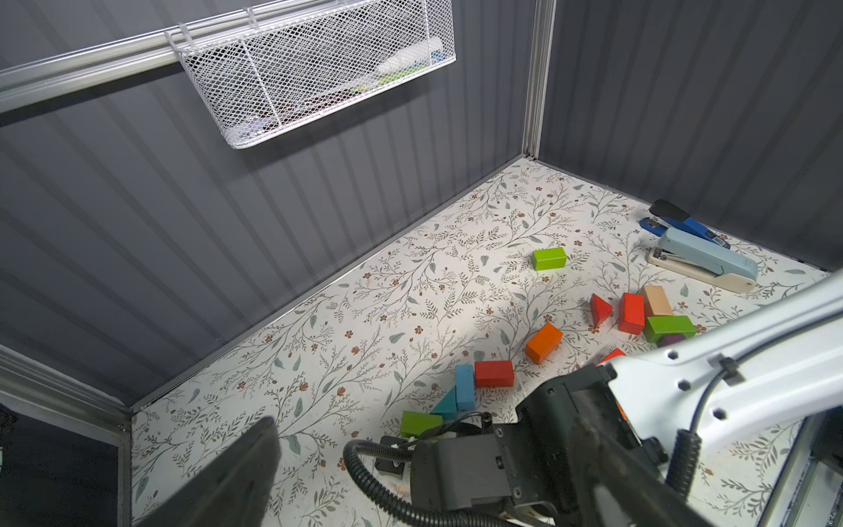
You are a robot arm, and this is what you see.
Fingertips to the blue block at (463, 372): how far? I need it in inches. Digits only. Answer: 15.7
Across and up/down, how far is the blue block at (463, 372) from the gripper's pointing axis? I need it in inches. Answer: right 2.7, down 10.7
